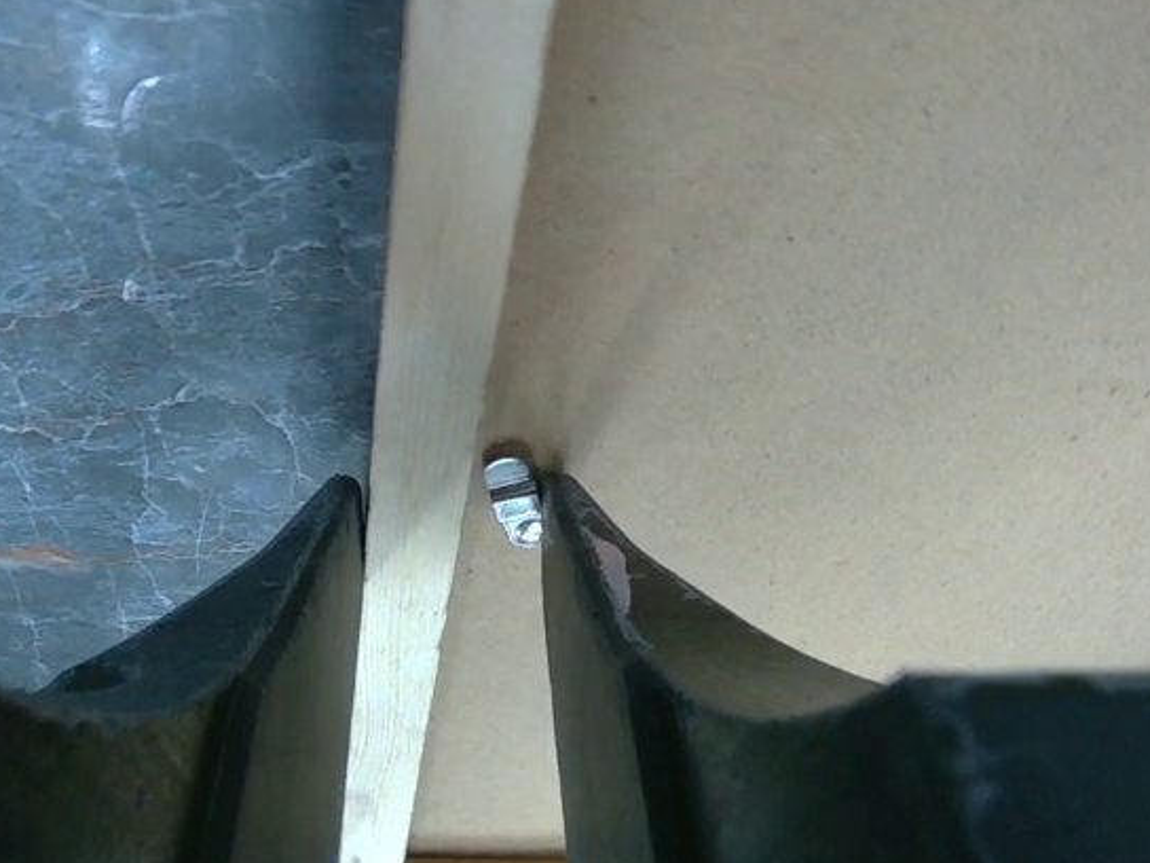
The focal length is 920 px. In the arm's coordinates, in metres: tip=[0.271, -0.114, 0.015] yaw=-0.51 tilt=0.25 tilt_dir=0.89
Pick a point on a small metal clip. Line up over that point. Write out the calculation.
Small metal clip: at (512, 487)
Spot straight below the gripper: (451, 497)
Error right in the picture ~ 0.010 m
Error up in the picture ~ 0.001 m
Picture right, in the arm's axes = (cos(yaw), sin(yaw)) = (cos(-0.51), sin(-0.51)) = (0.873, -0.488)
Picture up, in the arm's axes = (-sin(yaw), cos(yaw)) = (0.488, 0.873)
Move = error right * picture right + error up * picture up = 0.010 * (0.873, -0.488) + 0.001 * (0.488, 0.873) = (0.009, -0.004) m
New position = tip + move = (0.271, -0.114) + (0.009, -0.004) = (0.280, -0.118) m
Length of the move = sqrt(0.009**2 + (-0.004)**2) = 0.010 m
Lined up already (within 0.02 m)? 0.010 < 0.02, so yes
